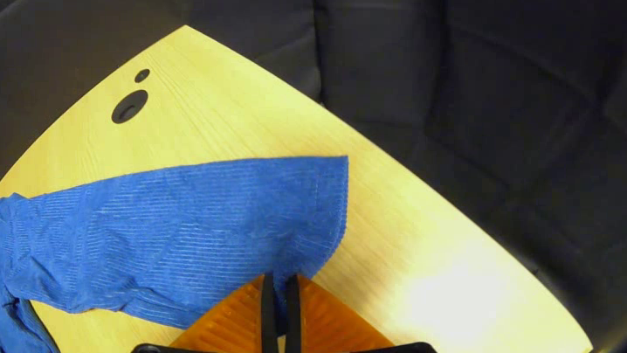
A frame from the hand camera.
Query: How much farther than the point at (81, 153) is the point at (172, 15) from the camera?
A: 2.5 cm
B: 5.7 cm
C: 8.6 cm
D: 3.7 cm
Result: C: 8.6 cm
Query: Which one is farther, camera-wise: the point at (228, 67) or the point at (397, 244)?
A: the point at (397, 244)
B: the point at (228, 67)
Result: B: the point at (228, 67)
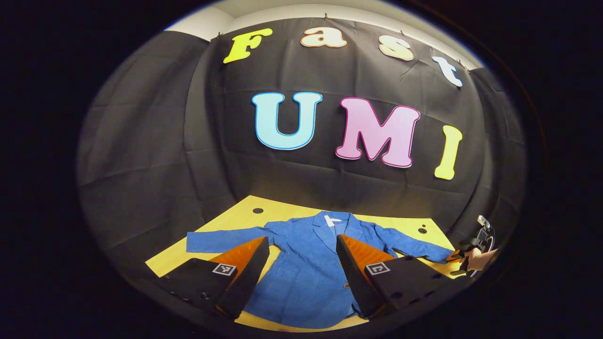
Query: How much farther than the point at (409, 241) is the point at (250, 79) from the camera?
A: 26.3 cm
B: 5.1 cm
C: 15.2 cm
D: 8.8 cm
Result: C: 15.2 cm
Query: Which one is farther, camera-wise: the point at (241, 250) or the point at (401, 215)?
A: the point at (401, 215)
B: the point at (241, 250)
Result: A: the point at (401, 215)
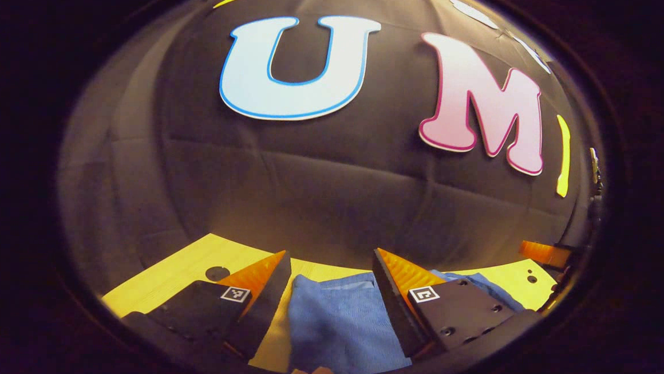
Query: How much farther than the point at (402, 122) is the point at (298, 162) from the camera?
A: 8.0 cm
B: 4.6 cm
Result: B: 4.6 cm
Query: Which one is farther, camera-wise: the point at (277, 211) or the point at (336, 52)?
A: the point at (277, 211)
B: the point at (336, 52)
Result: A: the point at (277, 211)
